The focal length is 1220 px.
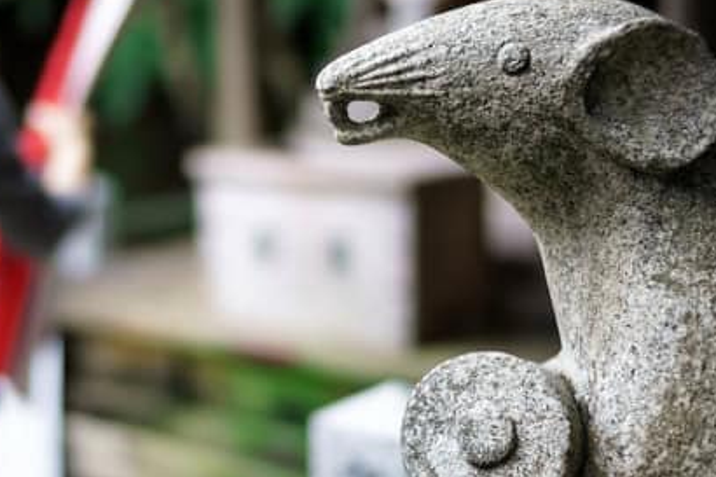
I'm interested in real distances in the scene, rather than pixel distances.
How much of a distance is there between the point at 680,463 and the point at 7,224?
127 cm

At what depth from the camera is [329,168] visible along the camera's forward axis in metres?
3.39

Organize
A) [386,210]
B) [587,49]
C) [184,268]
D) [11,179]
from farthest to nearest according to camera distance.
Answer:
[184,268], [386,210], [11,179], [587,49]

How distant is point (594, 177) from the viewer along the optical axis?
1123 mm

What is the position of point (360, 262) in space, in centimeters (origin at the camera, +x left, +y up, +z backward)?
(-1, -7, -333)

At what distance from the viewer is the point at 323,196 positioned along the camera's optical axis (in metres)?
3.34

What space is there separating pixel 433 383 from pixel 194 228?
16.7ft

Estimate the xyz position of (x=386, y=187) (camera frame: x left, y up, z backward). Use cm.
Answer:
(-8, 13, -320)

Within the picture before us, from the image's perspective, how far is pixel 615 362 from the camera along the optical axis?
1116mm

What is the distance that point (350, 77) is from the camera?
1.11m

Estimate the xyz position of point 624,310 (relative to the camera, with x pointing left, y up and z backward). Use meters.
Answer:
(-0.24, -0.06, -1.12)

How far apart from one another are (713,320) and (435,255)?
7.36ft

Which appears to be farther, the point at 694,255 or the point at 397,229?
the point at 397,229

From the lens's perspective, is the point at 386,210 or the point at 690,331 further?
the point at 386,210

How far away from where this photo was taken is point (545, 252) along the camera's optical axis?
3.91 feet

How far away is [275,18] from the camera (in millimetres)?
6173

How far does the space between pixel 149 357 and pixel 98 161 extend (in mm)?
2574

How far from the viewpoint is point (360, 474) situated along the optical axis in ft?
7.39

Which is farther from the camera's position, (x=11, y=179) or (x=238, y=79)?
(x=238, y=79)

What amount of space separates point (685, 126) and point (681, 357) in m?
0.20

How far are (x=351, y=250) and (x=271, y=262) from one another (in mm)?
300

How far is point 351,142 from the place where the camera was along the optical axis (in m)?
1.14

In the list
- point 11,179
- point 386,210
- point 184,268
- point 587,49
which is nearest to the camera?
point 587,49
